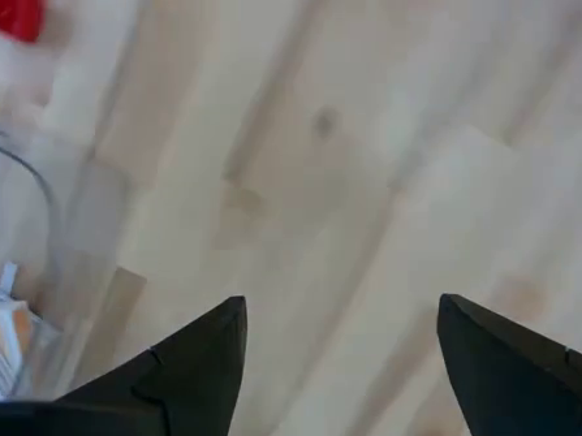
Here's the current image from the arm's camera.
Measured from the fingertips, the red block at (7,20) is 11.7 in away.
